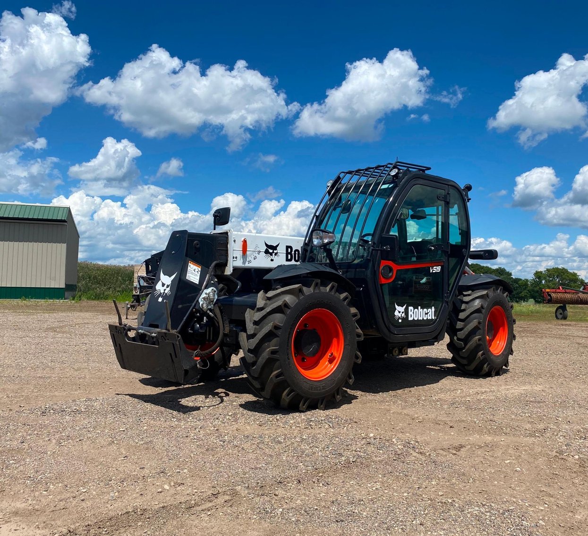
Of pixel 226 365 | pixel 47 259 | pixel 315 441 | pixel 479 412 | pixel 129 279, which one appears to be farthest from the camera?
pixel 129 279

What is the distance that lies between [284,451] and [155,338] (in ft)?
6.28

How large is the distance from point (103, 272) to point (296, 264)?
3401 cm

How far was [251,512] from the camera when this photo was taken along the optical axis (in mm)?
3338

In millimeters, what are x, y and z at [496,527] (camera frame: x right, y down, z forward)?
(1176, 1508, 3215)

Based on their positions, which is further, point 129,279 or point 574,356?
point 129,279

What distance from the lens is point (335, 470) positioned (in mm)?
4031

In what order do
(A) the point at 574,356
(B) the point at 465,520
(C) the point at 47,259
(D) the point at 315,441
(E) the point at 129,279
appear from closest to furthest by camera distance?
(B) the point at 465,520
(D) the point at 315,441
(A) the point at 574,356
(C) the point at 47,259
(E) the point at 129,279

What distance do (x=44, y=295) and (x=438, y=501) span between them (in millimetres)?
27121

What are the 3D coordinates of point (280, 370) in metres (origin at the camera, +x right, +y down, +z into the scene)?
(-0.13, 0.99, 5.32)

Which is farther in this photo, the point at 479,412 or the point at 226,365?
the point at 226,365

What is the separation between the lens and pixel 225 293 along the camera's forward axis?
22.3 feet

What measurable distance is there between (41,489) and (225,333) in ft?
9.45

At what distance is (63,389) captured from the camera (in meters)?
6.72

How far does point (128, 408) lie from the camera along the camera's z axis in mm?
5594

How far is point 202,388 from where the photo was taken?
22.2ft

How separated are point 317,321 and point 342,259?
127 cm

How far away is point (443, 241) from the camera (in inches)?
292

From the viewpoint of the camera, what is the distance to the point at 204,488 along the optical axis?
3.66 metres

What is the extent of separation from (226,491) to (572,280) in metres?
60.7

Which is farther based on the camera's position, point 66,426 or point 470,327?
point 470,327

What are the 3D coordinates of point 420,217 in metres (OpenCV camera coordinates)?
(1.62, -0.65, 7.12)

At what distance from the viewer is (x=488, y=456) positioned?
4422mm
